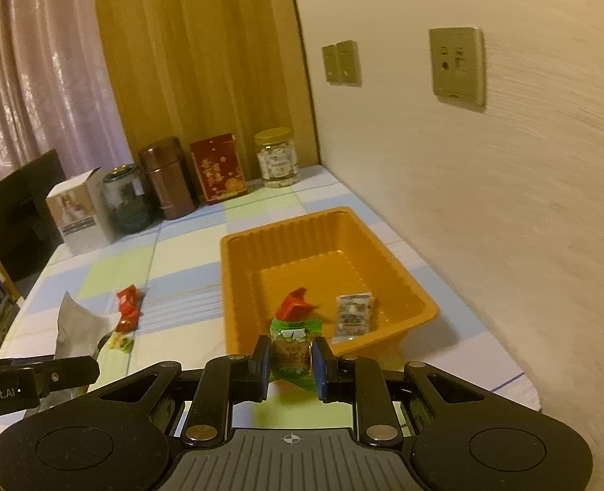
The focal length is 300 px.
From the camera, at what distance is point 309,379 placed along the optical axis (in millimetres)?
129

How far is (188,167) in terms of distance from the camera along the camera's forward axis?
74.8cm

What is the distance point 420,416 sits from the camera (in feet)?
0.218

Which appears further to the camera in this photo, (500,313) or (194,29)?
(194,29)

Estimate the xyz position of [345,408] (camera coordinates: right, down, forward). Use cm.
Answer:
(4.6, 16.5, 27.8)

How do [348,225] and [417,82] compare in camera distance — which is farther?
[348,225]

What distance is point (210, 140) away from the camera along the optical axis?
0.675m

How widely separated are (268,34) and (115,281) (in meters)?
0.698

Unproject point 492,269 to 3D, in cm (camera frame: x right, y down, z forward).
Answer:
(22.2, 2.3, 30.8)

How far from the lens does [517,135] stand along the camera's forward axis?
22.3 cm

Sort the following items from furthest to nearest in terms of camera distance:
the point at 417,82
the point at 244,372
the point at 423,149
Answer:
1. the point at 423,149
2. the point at 417,82
3. the point at 244,372

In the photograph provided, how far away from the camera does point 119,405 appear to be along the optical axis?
56 mm

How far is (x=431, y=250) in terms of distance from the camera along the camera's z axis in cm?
43.5

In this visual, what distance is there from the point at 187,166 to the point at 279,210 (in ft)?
0.901

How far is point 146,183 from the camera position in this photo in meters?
0.696

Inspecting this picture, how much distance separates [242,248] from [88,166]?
1.477 metres

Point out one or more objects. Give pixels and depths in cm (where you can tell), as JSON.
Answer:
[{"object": "red-wrapped candy", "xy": [294, 309], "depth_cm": 36.0}, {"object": "orange tray", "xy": [234, 282], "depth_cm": 40.0}, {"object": "small clear packet", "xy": [352, 319]}, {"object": "small green-wrapped candy", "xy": [292, 350], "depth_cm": 13.3}]

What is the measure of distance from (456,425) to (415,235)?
45.1 cm
